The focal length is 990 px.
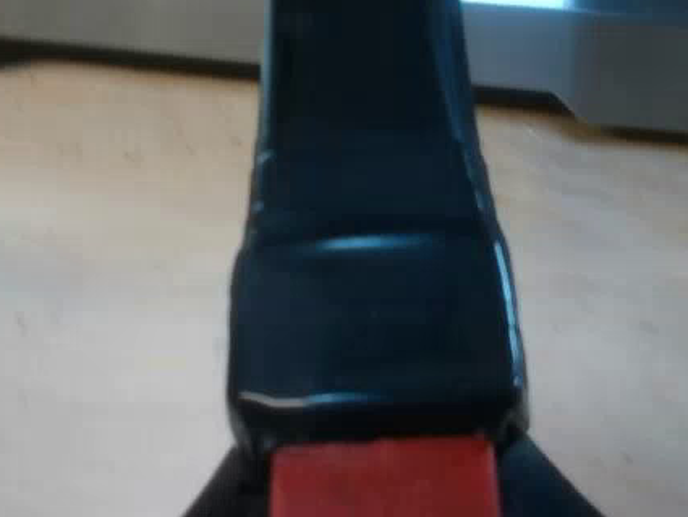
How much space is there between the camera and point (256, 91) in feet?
0.92

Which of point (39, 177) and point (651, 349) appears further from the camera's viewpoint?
point (39, 177)

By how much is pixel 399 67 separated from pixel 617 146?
0.18 meters

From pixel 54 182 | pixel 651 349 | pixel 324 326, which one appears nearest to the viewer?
pixel 324 326

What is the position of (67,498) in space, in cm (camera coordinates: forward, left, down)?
(24.2, 6.7, 5.8)

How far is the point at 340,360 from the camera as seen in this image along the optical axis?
3.34 inches

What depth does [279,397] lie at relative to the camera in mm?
84

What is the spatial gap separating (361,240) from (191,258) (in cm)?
17.8

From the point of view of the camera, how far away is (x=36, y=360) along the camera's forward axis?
0.26 m

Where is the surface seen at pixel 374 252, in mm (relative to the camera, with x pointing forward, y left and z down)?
(89, -3, -1)

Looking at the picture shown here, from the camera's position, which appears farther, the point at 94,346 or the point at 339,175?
the point at 94,346

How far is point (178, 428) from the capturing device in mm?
247

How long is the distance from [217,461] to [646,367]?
10.9 cm

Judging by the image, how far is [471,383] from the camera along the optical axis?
8.3cm

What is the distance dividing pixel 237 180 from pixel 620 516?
0.13m

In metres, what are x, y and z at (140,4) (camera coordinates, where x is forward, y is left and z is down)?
(0.241, 0.049, -0.061)

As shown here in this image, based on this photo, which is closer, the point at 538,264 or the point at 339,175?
the point at 339,175

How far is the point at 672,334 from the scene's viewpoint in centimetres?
24.9

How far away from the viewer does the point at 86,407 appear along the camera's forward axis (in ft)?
0.82

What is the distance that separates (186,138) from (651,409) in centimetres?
14.2

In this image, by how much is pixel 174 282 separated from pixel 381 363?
0.18m

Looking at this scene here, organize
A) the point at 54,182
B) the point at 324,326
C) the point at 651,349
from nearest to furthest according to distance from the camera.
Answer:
the point at 324,326
the point at 651,349
the point at 54,182

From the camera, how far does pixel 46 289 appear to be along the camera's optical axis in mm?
262
